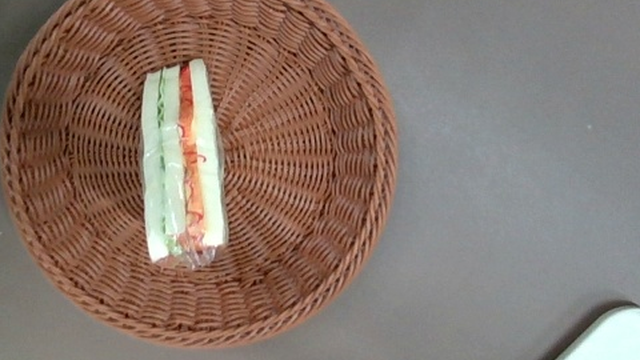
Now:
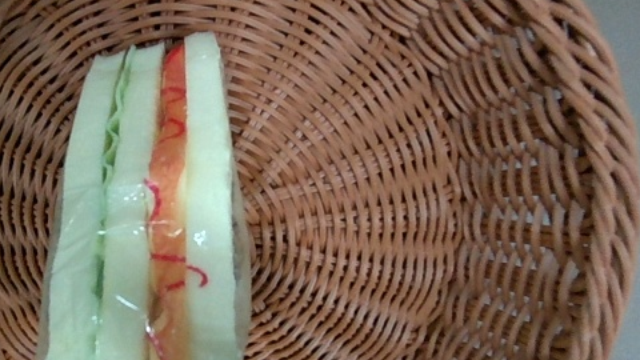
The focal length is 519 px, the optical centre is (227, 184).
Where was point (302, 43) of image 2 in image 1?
[245, 59]
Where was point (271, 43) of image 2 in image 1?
[230, 60]
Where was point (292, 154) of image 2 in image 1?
[244, 113]
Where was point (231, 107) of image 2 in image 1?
[213, 92]
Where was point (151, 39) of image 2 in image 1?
[172, 63]
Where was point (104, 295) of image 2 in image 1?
[165, 167]
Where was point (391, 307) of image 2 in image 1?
[302, 189]
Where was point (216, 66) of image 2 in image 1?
[204, 74]
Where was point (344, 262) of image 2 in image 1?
[275, 166]
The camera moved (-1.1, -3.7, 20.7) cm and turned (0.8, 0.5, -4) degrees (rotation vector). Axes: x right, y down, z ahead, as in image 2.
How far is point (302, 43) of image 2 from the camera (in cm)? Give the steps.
Same point in image 1: (245, 59)
Lens distortion: small
Without the rotation = (245, 59) rotated by (-0.8, -0.5, 4) degrees = (249, 68)
Shift in x = 249 − 302 = -53 px
Pixels from centre = 249 − 227 = 22 px
Depth = (focal length × move right − pixels from centre × move ahead) ÷ shift = (519 × (-1.1) − 22 × 20.7) ÷ (-53) = (-570.9 − 455.4) ÷ (-53) = -1026.3 ÷ (-53) = 19.4 cm
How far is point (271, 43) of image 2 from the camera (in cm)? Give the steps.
Same point in image 1: (230, 60)
Lens distortion: small
Without the rotation = (230, 60) rotated by (-0.8, -0.5, 4) degrees = (234, 68)
Shift in x = 234 − 271 = -37 px
Pixels from centre = 234 − 227 = 7 px
Depth = (focal length × move right − pixels from centre × move ahead) ÷ shift = (519 × (-1.1) − 7 × 20.7) ÷ (-37) = (-570.9 − 144.9) ÷ (-37) = -715.8 ÷ (-37) = 19.3 cm
